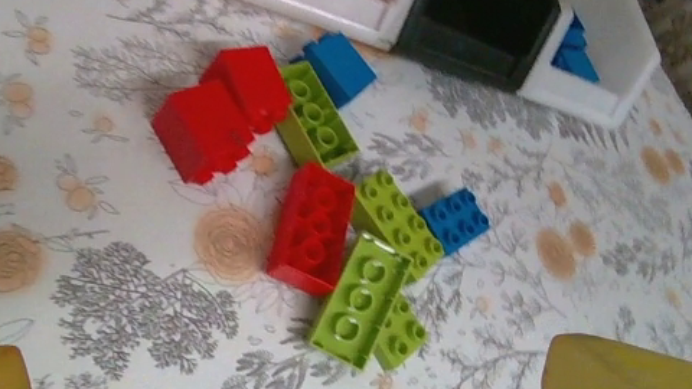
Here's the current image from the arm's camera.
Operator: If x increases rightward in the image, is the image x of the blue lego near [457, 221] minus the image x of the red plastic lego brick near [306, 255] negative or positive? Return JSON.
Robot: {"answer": "positive"}
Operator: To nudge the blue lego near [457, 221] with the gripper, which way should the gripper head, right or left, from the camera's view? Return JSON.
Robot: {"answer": "right"}
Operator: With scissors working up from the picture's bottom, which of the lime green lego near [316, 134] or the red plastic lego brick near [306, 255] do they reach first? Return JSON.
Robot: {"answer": "the red plastic lego brick"}
